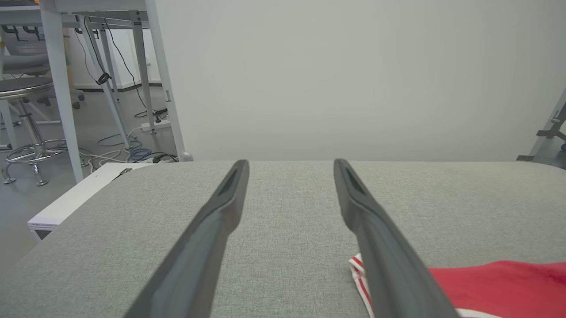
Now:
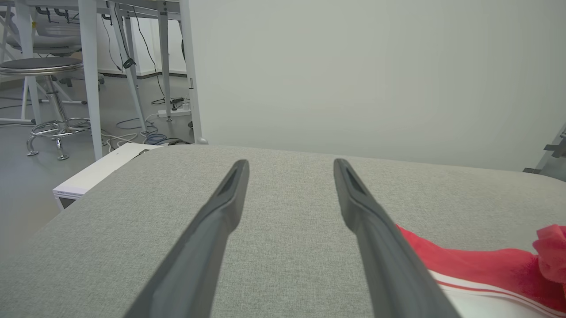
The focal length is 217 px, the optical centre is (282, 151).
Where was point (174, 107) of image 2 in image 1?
[158, 119]
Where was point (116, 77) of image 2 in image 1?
[96, 92]
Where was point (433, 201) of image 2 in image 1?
[432, 207]
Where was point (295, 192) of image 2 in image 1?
[283, 212]
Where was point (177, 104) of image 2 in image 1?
[161, 116]
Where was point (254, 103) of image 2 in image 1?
[237, 112]
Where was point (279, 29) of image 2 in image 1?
[255, 32]
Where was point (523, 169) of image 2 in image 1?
[517, 157]
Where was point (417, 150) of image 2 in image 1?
[408, 147]
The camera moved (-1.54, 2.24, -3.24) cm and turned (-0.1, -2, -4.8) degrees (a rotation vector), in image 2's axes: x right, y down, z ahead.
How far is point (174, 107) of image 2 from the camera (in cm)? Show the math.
Same point in image 1: (158, 119)
Lens distortion: small
Without the rotation = (158, 119) rotated by (0.1, 2, 4.8) degrees = (171, 109)
Parallax in x = 171 − 174 = -3 px, too small to triangulate
Depth by eye ≈ 167.7 cm
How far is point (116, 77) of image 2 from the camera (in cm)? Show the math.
Same point in image 1: (96, 92)
Lens distortion: too large to triangulate
Depth by eye ≈ 272.3 cm
